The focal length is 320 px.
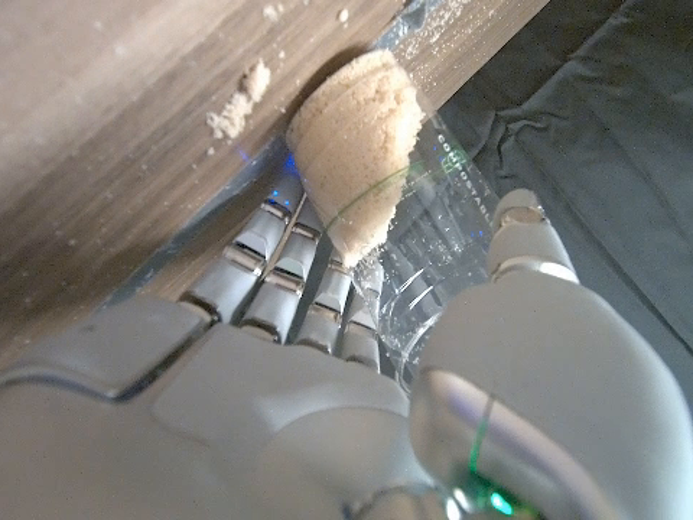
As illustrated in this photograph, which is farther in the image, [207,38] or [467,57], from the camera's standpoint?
[467,57]

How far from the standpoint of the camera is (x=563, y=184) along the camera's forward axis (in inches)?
17.43

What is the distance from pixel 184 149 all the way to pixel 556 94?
519 mm

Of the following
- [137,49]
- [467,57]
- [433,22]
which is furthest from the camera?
[467,57]

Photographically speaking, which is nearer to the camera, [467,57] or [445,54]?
[445,54]

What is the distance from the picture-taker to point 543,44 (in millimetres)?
454

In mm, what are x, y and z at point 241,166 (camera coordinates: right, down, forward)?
(-45, -37, 141)

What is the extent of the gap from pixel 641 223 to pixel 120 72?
58.5 cm

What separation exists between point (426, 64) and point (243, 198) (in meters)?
0.164

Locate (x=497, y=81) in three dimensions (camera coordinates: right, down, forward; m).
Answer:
(0.208, -0.226, 0.447)

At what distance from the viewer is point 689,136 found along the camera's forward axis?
45.1 centimetres

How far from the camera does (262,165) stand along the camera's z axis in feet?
0.508

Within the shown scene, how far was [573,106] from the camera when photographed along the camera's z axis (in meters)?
0.449

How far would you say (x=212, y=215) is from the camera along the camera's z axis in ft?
0.515

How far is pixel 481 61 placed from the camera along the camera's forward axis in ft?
1.299

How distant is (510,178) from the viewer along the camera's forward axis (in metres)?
0.447

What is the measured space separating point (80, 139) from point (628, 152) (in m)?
0.599
